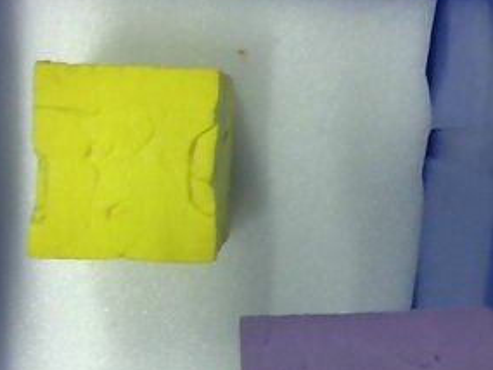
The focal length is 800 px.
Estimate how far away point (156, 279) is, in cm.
31.5
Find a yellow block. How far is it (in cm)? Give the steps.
Location: (132, 139)
Edges: (127, 257), (134, 67)
Size in pixels = sqrt((134 - 127)**2 + (257 - 67)**2) = 190 px
True size ~ 6.0 cm
Distance from the camera = focal length * true size / size in pixels = 800 * 6.0 / 190 = 25.3 cm
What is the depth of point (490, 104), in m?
0.227
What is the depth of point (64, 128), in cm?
24.9
